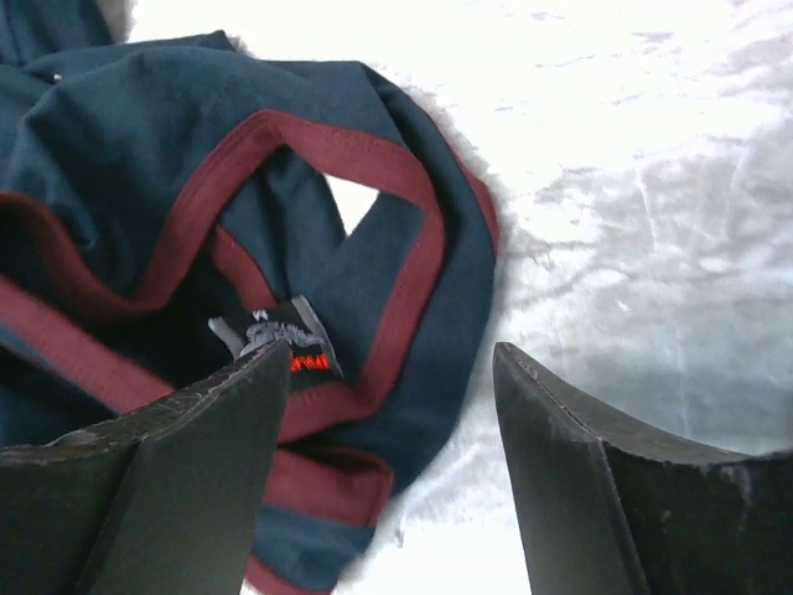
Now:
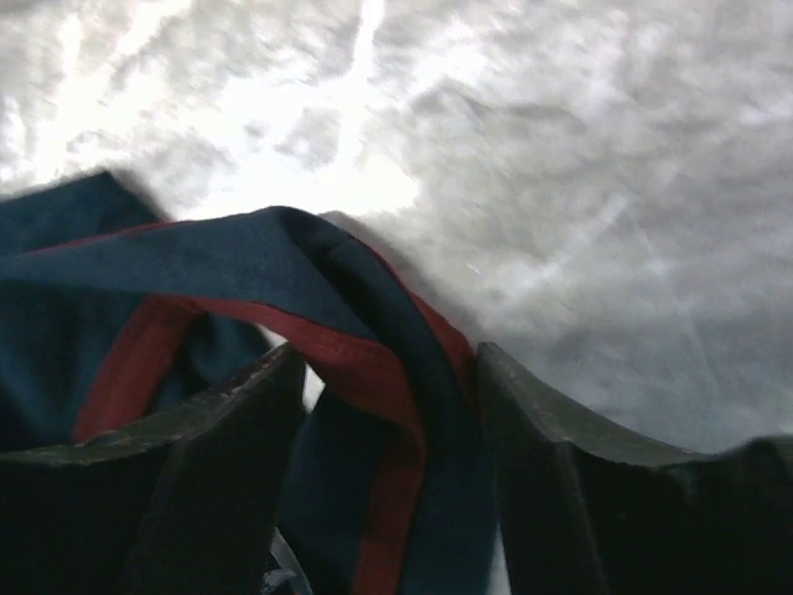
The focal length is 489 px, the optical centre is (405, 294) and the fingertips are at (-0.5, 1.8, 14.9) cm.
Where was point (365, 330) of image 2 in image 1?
[410, 147]
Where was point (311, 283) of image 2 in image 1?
[376, 108]
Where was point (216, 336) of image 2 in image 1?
[287, 171]
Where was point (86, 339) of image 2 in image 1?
[201, 132]
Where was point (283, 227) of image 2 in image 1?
[360, 77]
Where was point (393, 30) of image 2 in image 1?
out of view
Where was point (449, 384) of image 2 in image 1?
[475, 215]
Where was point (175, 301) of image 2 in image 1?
[270, 125]
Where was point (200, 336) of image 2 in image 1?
[277, 167]
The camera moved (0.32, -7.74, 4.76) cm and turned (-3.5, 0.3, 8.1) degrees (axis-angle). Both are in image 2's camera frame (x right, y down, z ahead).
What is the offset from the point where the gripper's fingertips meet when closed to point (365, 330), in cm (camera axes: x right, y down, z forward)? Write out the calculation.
Match in image 1: (410, 147)
Lens distortion: small
Without the rotation = (410, 147) rotated by (3.5, -0.3, -8.1) degrees = (384, 115)
Disparity in y = 115 − 330 = -215 px
Pixels from centre = 115 − 294 = -179 px
Depth = (focal length × move down − pixels from centre × move ahead) ÷ disparity = (489 × (-7.74) − (-179) × 4.76) ÷ (-215) = (-3784.86 − (-852.04)) ÷ (-215) = -2932.82 ÷ (-215) = 13.6 cm
Right of the camera = (x − centre x) × depth ÷ focal length = (365 − 405) × 13.6 ÷ 489 = -1.1 cm
Down from the camera = (y − centre y) × depth ÷ focal length = (330 − 294) × 13.6 ÷ 489 = 1.0 cm
Offset = (right, down, depth) − fingertips = (-1.1, 1.0, 13.6) − (-0.5, 1.8, 14.9) = (-0.6, -0.8, -1.3) cm
Between the fingers? maybe
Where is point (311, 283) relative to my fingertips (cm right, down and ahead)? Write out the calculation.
Match in image 1: (376, 108)
Lens distortion: small
Without the rotation = (376, 108) rotated by (3.5, -0.3, -8.1) degrees = (344, 79)
Disparity in y = 79 − 283 = -204 px
Pixels from centre = 79 − 294 = -215 px
Depth = (focal length × move down − pixels from centre × move ahead) ÷ disparity = (489 × (-7.74) − (-215) × 4.76) ÷ (-204) = (-3784.86 − (-1023.4)) ÷ (-204) = -2761.46 ÷ (-204) = 13.5 cm
Right of the camera = (x − centre x) × depth ÷ focal length = (311 − 405) × 13.5 ÷ 489 = -2.6 cm
Down from the camera = (y − centre y) × depth ÷ focal length = (283 − 294) × 13.5 ÷ 489 = -0.3 cm
Offset = (right, down, depth) − fingertips = (-2.6, -0.3, 13.5) − (-0.5, 1.8, 14.9) = (-2.1, -2.1, -1.4) cm
Between the fingers? no
